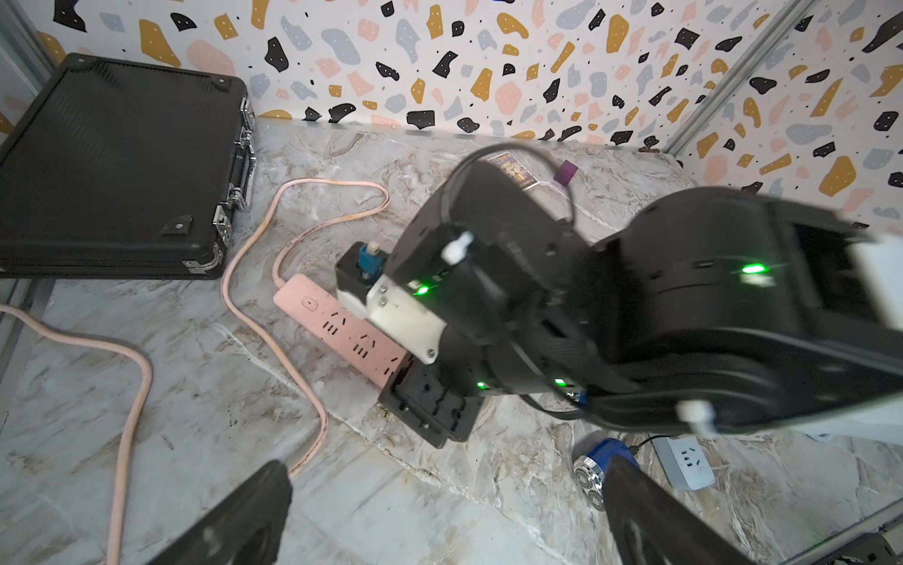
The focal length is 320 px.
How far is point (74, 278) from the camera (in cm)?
33.0
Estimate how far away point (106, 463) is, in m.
0.273
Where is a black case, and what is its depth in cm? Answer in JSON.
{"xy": [127, 154], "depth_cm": 35.1}
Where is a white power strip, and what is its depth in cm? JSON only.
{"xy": [682, 456], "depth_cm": 37.4}
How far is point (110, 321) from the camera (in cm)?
32.6
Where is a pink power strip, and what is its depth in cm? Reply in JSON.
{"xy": [359, 342], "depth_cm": 34.5}
